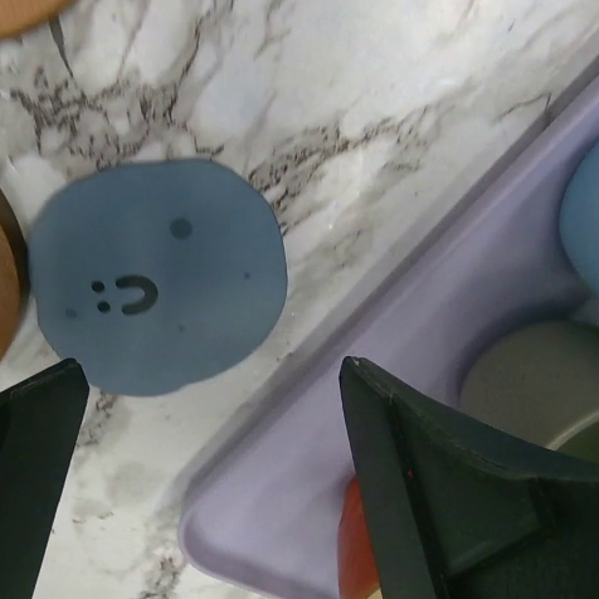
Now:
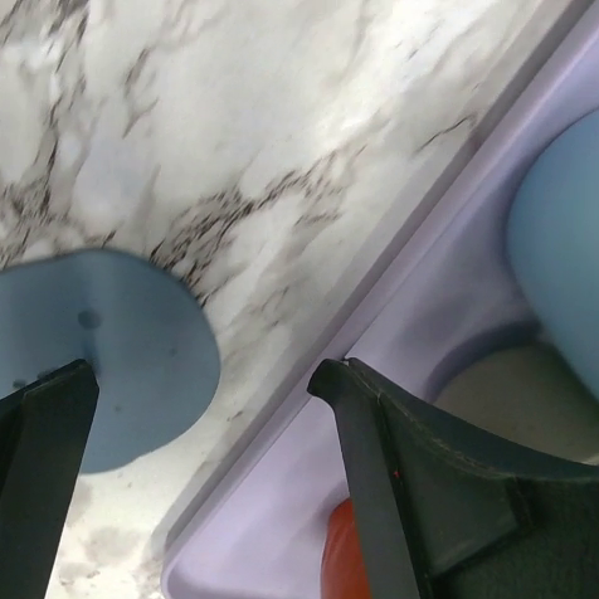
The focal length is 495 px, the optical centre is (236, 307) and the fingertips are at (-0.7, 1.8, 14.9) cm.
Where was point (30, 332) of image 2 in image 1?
[122, 234]
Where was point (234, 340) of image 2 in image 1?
[303, 276]
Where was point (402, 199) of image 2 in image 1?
[476, 161]
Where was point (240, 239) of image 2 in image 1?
[331, 175]
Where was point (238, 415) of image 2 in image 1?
[287, 357]
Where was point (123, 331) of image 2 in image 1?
[208, 247]
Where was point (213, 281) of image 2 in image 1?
[297, 212]
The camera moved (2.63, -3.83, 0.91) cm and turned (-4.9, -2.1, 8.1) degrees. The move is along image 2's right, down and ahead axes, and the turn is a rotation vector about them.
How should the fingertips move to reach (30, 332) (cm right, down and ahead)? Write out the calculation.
In image 1: (122, 234)
Lens distortion: small
With the camera's turn undone = (122, 234) rotated by (4.9, 2.1, -8.1) degrees = (127, 207)
Shift in y = 207 − 332 = -125 px
Pixels from centre = 207 − 307 = -100 px
Depth = (focal length × move down − pixels from centre × move ahead) / shift = (495 × (-3.83) − (-100) × 0.91) / (-125) = (-1895.85 − (-91)) / (-125) = -1804.85 / (-125) = 14.4 cm
Right of the camera = (x − centre x) × depth / focal length = (30 − 236) × 14.4 / 495 = -6.0 cm
Down from the camera = (y − centre y) × depth / focal length = (332 − 307) × 14.4 / 495 = 0.7 cm
From the fingertips = (right, down, depth) − fingertips = (-6.0, 0.7, 14.4) − (-0.7, 1.8, 14.9) = (-5.3, -1.1, -0.5) cm
Between the fingers? no
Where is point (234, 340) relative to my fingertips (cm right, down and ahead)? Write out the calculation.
In image 1: (303, 276)
Lens distortion: small
With the camera's turn undone = (303, 276) rotated by (4.9, 2.1, -8.1) degrees = (314, 222)
Shift in y = 222 − 340 = -118 px
Pixels from centre = 222 − 307 = -85 px
Depth = (focal length × move down − pixels from centre × move ahead) / shift = (495 × (-3.83) − (-85) × 0.91) / (-118) = (-1895.85 − (-77.35)) / (-118) = -1818.5 / (-118) = 15.4 cm
Right of the camera = (x − centre x) × depth / focal length = (234 − 236) × 15.4 / 495 = -0.1 cm
Down from the camera = (y − centre y) × depth / focal length = (340 − 307) × 15.4 / 495 = 1.0 cm
From the fingertips = (right, down, depth) − fingertips = (-0.1, 1.0, 15.4) − (-0.7, 1.8, 14.9) = (0.6, -0.8, 0.5) cm
Between the fingers? maybe
